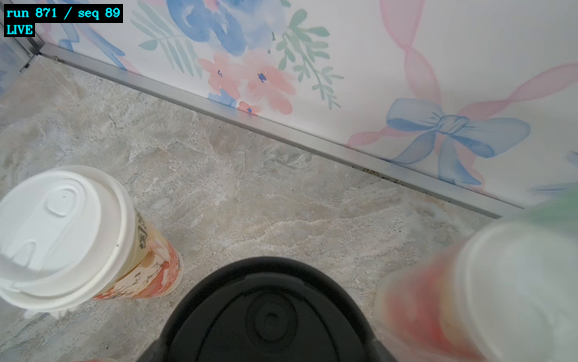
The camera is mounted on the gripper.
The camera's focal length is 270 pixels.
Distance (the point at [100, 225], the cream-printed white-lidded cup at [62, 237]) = 2 centimetres
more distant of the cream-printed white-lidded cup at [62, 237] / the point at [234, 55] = the point at [234, 55]
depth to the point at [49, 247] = 15 centimetres
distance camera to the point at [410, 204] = 37 centimetres
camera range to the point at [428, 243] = 35 centimetres
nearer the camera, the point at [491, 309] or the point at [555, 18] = the point at [491, 309]
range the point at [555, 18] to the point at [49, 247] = 39 centimetres
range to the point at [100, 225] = 15 centimetres
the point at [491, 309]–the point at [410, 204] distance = 23 centimetres
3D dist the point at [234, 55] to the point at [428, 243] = 34 centimetres
